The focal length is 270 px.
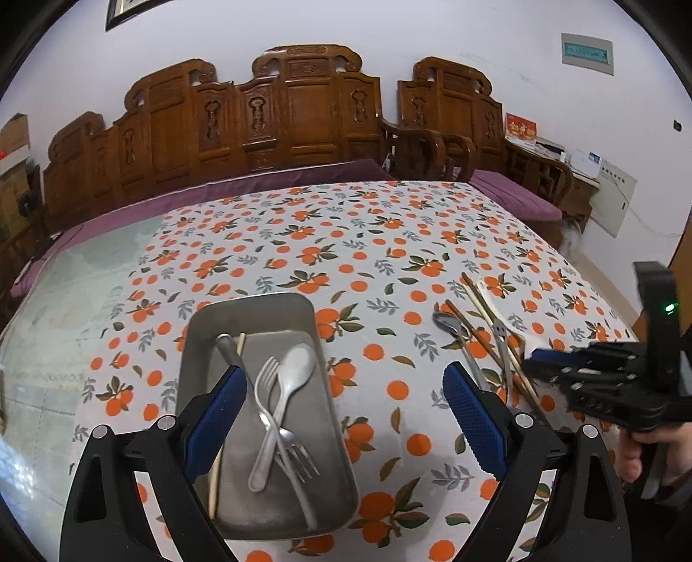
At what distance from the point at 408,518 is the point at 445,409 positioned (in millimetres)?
108

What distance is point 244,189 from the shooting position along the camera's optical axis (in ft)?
3.074

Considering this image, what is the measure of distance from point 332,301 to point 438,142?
26.61 inches

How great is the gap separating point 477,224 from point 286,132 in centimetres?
98.7

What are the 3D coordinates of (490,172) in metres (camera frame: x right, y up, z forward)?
(0.826, 0.697, 1.241)

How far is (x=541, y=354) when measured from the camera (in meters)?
0.202

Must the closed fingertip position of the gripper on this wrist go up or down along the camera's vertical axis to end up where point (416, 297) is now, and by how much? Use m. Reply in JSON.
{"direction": "up", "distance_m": 0.031}

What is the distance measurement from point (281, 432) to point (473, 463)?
0.169m

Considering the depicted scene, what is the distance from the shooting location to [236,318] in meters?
0.258

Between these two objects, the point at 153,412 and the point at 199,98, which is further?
the point at 199,98

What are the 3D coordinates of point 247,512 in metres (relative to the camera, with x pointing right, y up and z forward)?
(-0.077, -0.170, 0.144)

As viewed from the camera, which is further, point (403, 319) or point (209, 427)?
point (403, 319)

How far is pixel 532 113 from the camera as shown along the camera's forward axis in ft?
3.713

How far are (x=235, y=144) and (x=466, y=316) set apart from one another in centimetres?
121.3

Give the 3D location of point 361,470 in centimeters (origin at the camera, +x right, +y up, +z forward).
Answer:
(1.3, -14.1, 17.9)

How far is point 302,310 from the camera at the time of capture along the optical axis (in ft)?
0.851

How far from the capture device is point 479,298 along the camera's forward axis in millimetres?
328

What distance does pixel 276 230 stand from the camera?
451mm

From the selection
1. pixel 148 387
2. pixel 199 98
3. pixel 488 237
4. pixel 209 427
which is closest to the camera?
pixel 209 427

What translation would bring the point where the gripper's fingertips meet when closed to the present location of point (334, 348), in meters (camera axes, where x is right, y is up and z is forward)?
(-0.011, -0.021, 0.141)

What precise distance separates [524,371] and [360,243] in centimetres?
30.6

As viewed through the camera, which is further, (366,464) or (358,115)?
(358,115)

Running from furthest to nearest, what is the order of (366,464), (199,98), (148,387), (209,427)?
(199,98) → (148,387) → (366,464) → (209,427)

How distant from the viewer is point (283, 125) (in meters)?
1.033

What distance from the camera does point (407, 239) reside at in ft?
1.429

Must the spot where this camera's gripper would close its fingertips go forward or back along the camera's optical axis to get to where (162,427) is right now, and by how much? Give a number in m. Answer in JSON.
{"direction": "back", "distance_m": 0.067}

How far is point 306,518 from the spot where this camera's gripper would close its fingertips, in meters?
0.125
